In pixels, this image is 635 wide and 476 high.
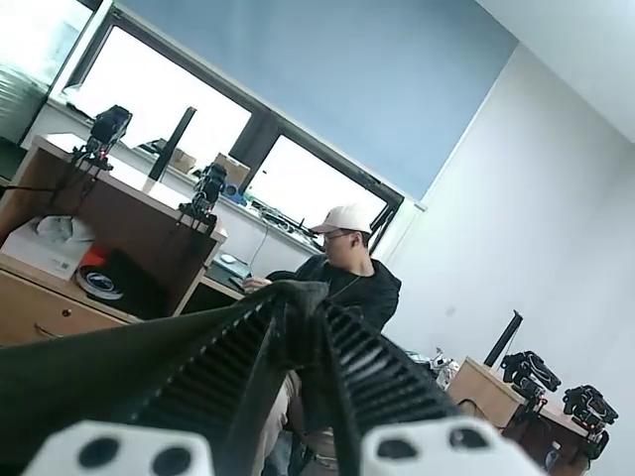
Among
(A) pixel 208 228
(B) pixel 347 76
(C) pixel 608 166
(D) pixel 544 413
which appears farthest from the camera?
(C) pixel 608 166

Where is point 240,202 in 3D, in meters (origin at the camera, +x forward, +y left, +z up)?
(2.538, 0.488, 0.202)

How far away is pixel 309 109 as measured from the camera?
241.8 centimetres

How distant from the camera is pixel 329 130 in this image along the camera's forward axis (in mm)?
2461

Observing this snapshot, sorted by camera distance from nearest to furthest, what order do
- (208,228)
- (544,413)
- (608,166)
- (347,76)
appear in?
(208,228) < (544,413) < (347,76) < (608,166)

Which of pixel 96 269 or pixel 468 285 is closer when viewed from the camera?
pixel 96 269

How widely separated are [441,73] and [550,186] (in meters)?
1.029

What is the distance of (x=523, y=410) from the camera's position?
5.686ft

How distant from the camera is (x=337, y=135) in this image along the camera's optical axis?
247.4 centimetres

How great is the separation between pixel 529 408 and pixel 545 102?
6.054ft

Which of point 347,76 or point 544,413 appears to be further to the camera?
point 347,76

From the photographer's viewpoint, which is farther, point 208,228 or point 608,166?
point 608,166

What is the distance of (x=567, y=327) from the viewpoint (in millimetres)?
2884

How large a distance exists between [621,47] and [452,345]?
1920mm

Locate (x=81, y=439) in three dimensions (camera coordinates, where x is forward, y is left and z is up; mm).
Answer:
(72, 39, -32)

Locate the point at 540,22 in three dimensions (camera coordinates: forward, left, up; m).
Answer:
(2.367, -1.128, 1.141)

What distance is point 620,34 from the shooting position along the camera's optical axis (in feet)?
7.165

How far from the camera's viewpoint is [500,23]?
2.513 metres

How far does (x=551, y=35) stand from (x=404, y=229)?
1.309 meters

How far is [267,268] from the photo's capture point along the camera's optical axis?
2653 mm

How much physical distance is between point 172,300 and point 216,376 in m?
1.463

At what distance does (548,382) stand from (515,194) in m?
1.359

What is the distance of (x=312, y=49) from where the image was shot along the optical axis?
7.738ft
